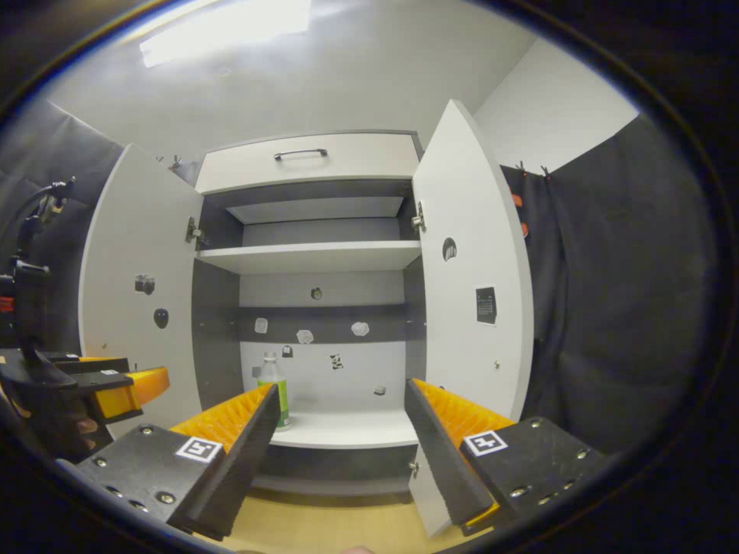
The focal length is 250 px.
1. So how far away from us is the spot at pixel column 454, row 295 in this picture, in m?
Somewhere near 0.327 m.
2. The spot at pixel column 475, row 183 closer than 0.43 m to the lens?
Yep
